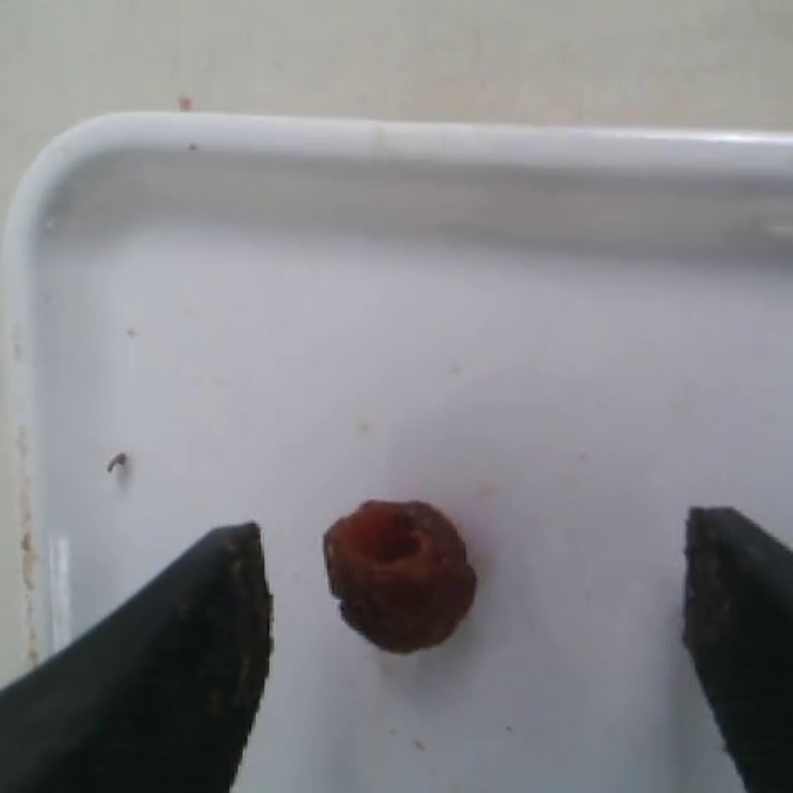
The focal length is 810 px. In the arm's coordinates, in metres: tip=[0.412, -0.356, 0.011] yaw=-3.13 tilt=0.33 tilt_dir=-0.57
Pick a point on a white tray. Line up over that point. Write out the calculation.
White tray: at (567, 337)
Going straight down, the gripper lands at: (511, 512)
Gap right in the picture ≈ 0.009 m
Gap up in the picture ≈ 0.032 m
Picture right, in the arm's axes = (cos(yaw), sin(yaw)) = (cos(-3.13), sin(-3.13)) = (-1.000, -0.012)
Picture up, in the arm's axes = (-sin(yaw), cos(yaw)) = (0.012, -1.000)
Move = gap right × picture right + gap up × picture up = 0.009 × (-1.000, -0.012) + 0.032 × (0.012, -1.000) = (-0.009, -0.032) m
Target = tip + move = (0.412, -0.356) + (-0.009, -0.032) = (0.403, -0.388) m
Distance to move = √((-0.009)² + (-0.032)²) = 0.033 m
Lined up already (within 0.02 m)? 0.033 ≥ 0.02, so no
